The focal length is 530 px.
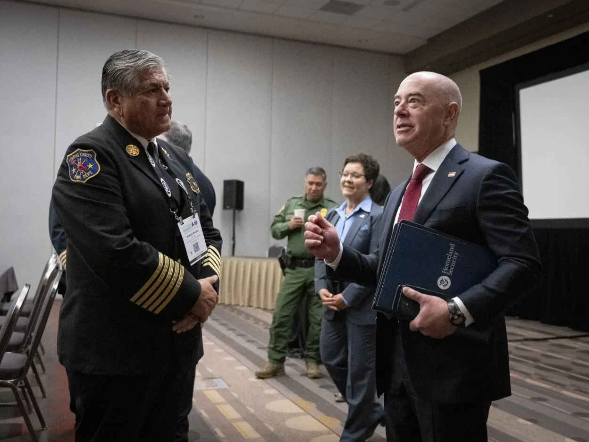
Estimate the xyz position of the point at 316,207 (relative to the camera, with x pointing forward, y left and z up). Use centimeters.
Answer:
(436, -18, 11)

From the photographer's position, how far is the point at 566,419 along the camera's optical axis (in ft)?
10.4

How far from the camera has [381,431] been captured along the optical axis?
2973mm

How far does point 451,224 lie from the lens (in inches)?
56.0

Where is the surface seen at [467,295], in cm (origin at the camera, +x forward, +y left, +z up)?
(131, -43, -18)

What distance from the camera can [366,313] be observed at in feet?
8.76

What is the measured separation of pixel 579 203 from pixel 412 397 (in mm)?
6044

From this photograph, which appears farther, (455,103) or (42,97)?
(42,97)

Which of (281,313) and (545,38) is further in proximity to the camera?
(545,38)

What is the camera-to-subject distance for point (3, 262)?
7.59 m

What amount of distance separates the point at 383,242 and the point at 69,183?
3.01ft

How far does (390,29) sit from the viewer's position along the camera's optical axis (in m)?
8.60

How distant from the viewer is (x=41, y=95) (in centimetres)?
788

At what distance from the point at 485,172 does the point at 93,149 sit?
3.41ft

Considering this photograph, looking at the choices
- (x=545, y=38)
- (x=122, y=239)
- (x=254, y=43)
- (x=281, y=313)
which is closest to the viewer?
(x=122, y=239)

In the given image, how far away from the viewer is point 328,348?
113 inches

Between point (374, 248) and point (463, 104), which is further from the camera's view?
point (463, 104)

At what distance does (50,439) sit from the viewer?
2.70m

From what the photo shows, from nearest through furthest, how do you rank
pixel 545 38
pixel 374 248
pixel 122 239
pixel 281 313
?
1. pixel 122 239
2. pixel 374 248
3. pixel 281 313
4. pixel 545 38

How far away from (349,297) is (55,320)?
4570 mm

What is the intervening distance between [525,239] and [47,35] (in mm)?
8274

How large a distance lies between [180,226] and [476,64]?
855 cm

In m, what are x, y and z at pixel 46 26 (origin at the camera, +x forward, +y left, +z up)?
(7.87, 3.67, 2.87)
